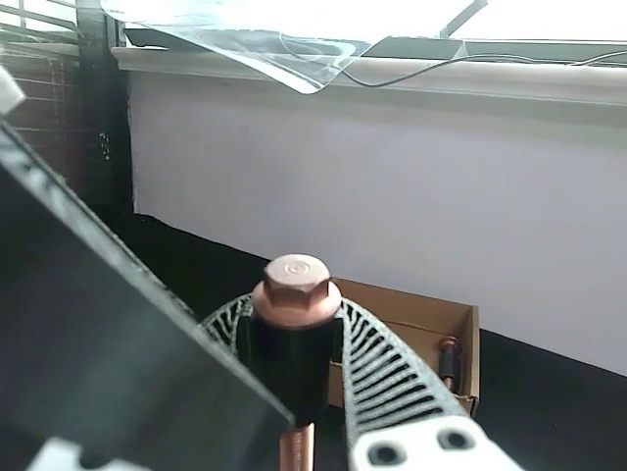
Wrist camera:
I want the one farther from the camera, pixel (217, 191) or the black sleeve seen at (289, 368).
pixel (217, 191)
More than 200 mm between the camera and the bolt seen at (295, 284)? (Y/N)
N
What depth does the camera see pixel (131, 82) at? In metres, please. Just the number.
0.701
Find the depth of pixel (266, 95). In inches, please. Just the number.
22.4
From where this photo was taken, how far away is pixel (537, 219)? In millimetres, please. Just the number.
436
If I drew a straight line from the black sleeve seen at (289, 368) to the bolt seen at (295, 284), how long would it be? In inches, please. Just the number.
0.9
